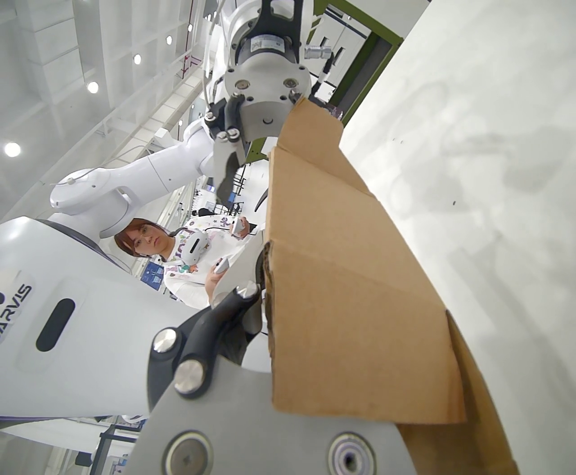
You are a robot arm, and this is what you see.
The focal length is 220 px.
Give me the depth of the spot at pixel (x=369, y=441).
A. 3 in
B. 2 in
B.

Which is nearer to us in this shot, the spot at pixel (x=367, y=291) or the spot at pixel (x=477, y=24)?
A. the spot at pixel (x=477, y=24)
B. the spot at pixel (x=367, y=291)
B.

The spot at pixel (x=134, y=111) closer than the spot at pixel (x=132, y=363)?
A. No
B. Yes
A.

